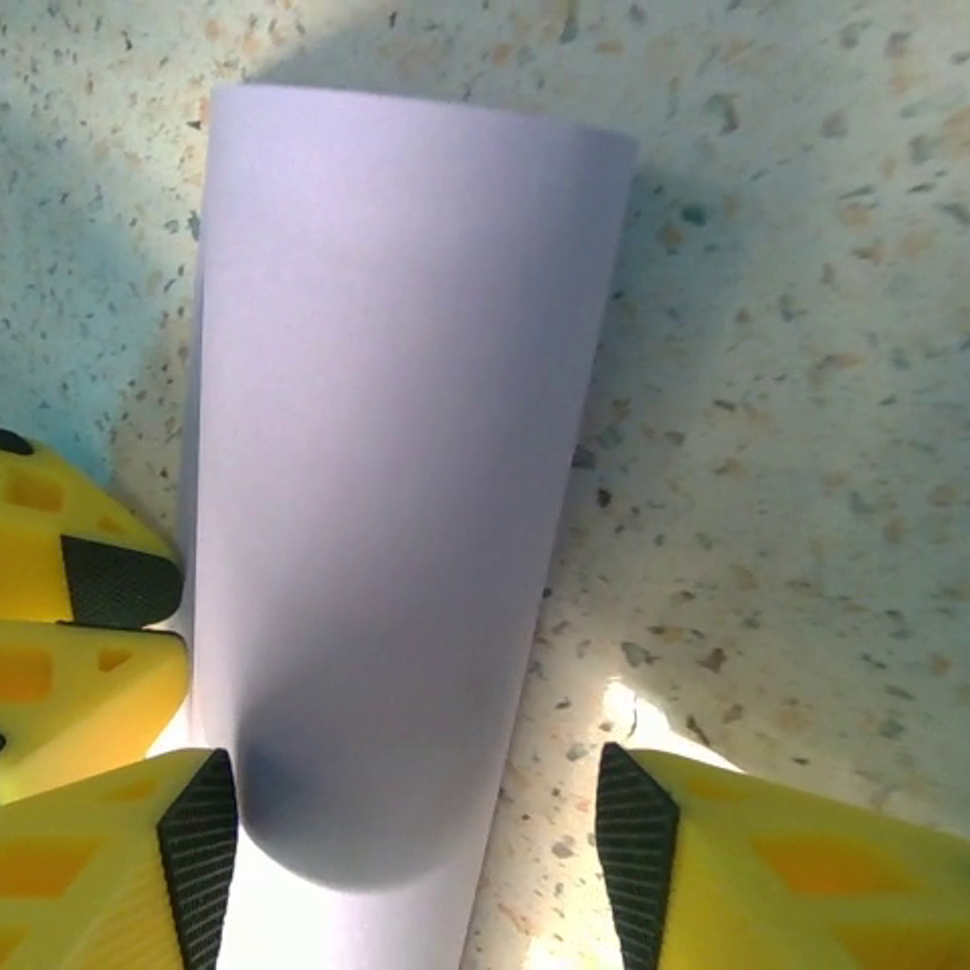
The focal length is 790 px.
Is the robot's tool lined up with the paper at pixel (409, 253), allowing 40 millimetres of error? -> No
